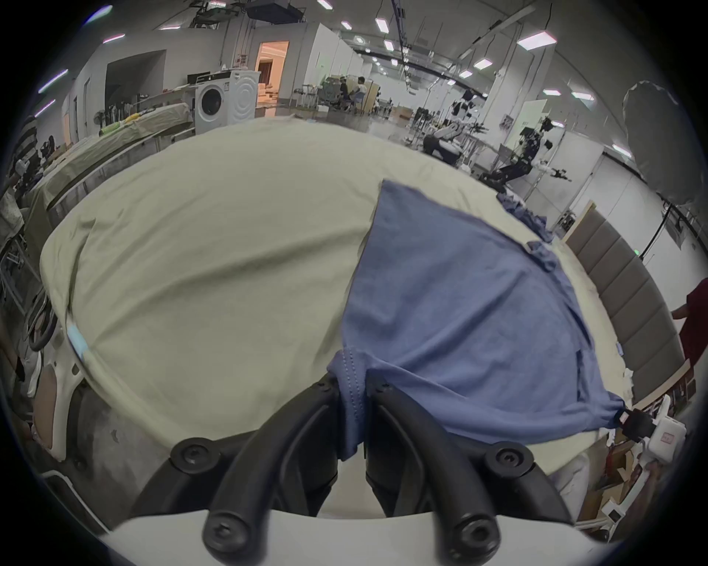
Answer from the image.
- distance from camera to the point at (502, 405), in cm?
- 15.0 centimeters
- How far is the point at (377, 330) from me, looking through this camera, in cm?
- 17.9 centimeters
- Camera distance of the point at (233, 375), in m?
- 0.125 meters
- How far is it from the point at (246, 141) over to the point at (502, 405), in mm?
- 740 millimeters
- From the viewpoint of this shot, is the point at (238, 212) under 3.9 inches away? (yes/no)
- No
